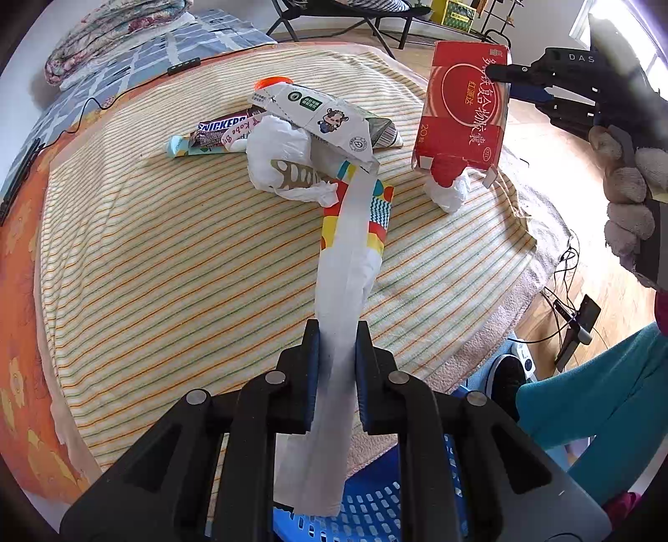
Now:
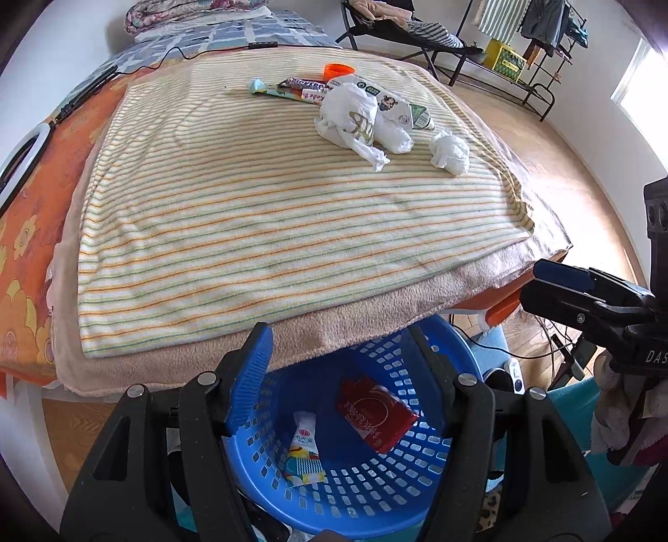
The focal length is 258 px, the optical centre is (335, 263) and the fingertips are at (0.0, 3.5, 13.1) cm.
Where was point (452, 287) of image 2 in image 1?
[456, 369]
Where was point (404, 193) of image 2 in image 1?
[389, 271]
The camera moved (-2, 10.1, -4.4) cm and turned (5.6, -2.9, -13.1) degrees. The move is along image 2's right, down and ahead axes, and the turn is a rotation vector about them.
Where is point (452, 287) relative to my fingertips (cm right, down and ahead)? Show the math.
Match in image 1: (456, 369)
Lens distortion: too large to triangulate
Depth ≈ 20.3 cm
Right of the camera ≈ 10.0 cm
Down from the camera ≈ 2.1 cm
Offset = (right, down, depth) − fingertips = (10.0, 2.1, 20.3) − (0.0, 3.5, 13.1) = (10.0, -1.4, 7.2) cm
Between the fingers? no
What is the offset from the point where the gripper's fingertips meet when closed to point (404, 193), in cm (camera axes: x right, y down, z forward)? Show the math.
Match in image 1: (389, 271)
Lens distortion: small
Without the rotation = (389, 271) rotated by (-5.6, 2.9, 13.1) degrees = (397, 310)
Disparity in y = 310 − 193 = 117 px
Pixels from centre = 310 − 263 = 47 px
Depth = (focal length × move down − pixels from centre × move ahead) ÷ disparity = (258 × 10.1 − 47 × (-4.4)) ÷ 117 = (2605.8 − (-206.8)) ÷ 117 = 2812.6 ÷ 117 = 24.0 cm
Right of the camera ≈ 6.9 cm
Down from the camera ≈ -6.9 cm
Offset = (right, down, depth) − fingertips = (6.9, -6.9, 24.0) − (0.0, 3.5, 13.1) = (6.9, -10.4, 10.9) cm
Between the fingers? no
